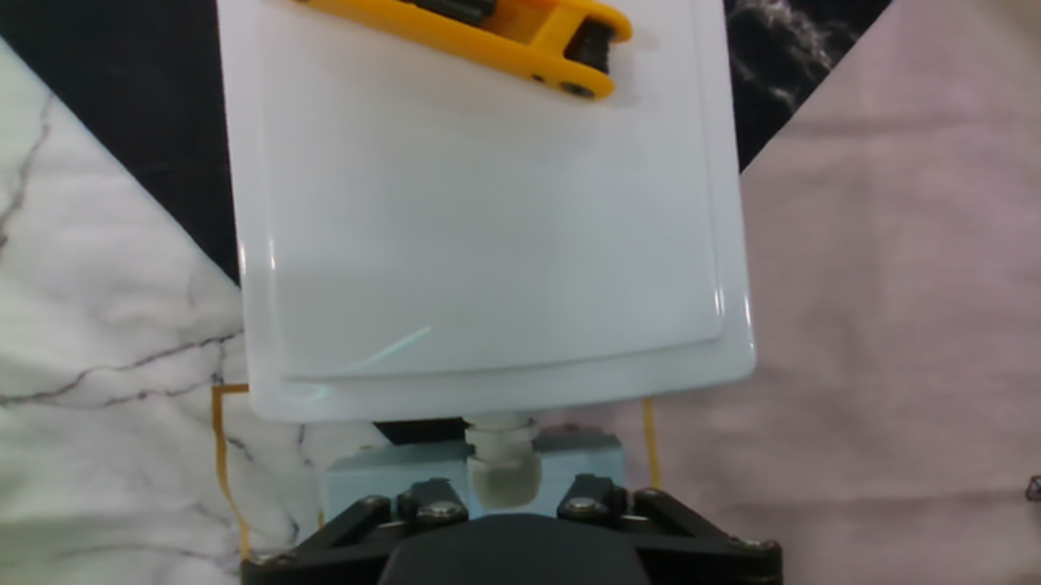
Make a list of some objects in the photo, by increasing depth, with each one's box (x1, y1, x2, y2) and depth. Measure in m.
white plastic tray: [218, 0, 755, 421]; 0.237 m
white plastic fitting: [465, 414, 542, 510]; 0.270 m
light blue box: [322, 429, 625, 518]; 0.367 m

